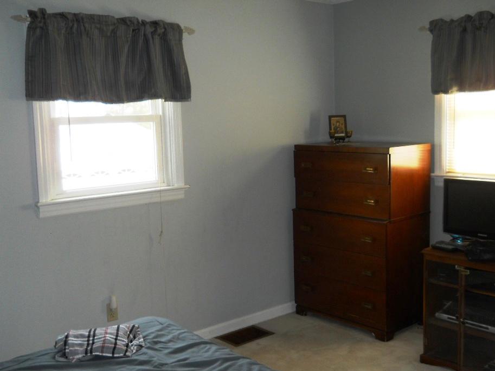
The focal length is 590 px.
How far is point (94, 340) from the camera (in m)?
2.515
